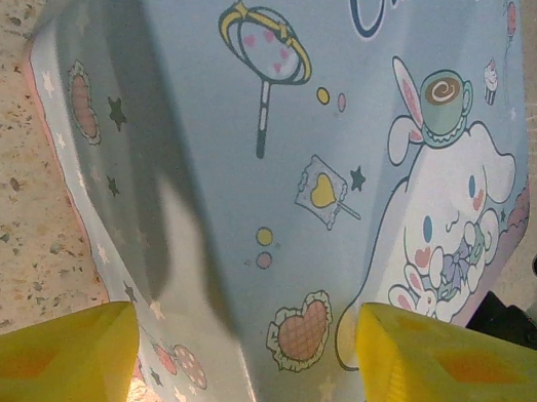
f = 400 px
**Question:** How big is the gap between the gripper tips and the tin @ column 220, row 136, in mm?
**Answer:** 49 millimeters.

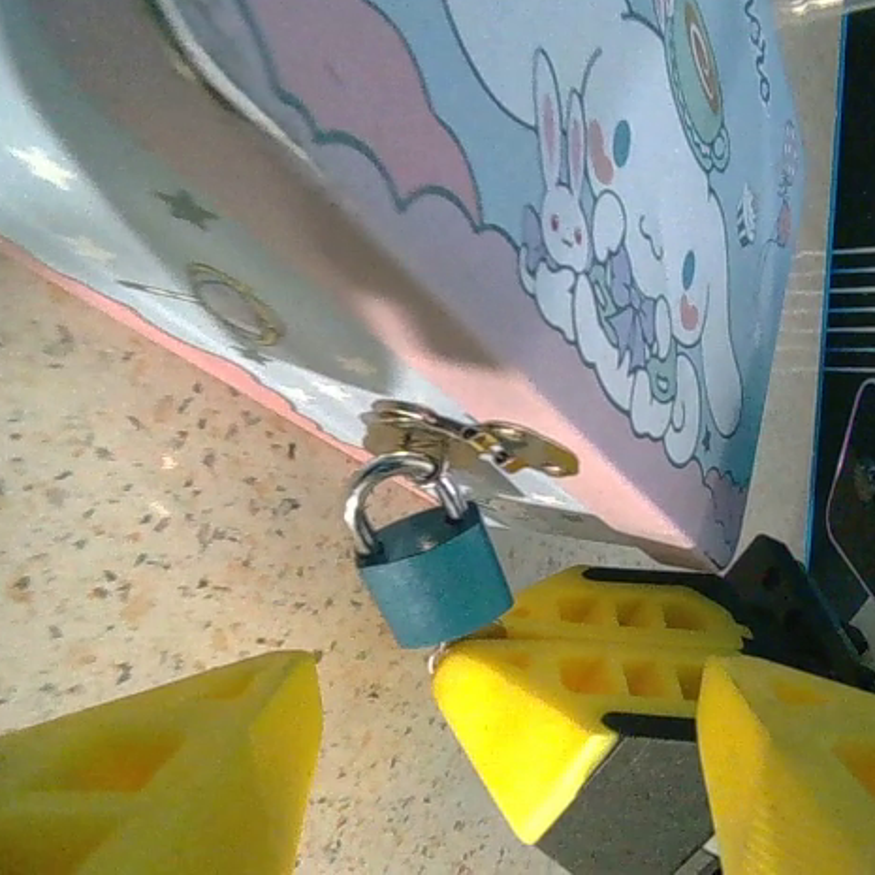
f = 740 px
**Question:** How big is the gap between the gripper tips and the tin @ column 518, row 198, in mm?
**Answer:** 62 millimeters.

